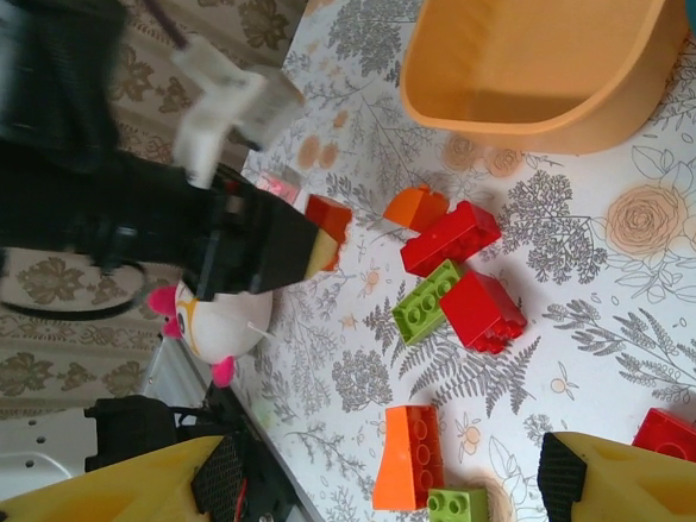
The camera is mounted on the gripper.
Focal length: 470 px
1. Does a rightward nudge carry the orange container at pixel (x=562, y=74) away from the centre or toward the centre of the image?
away from the centre
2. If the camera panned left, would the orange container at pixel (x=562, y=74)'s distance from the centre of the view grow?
yes
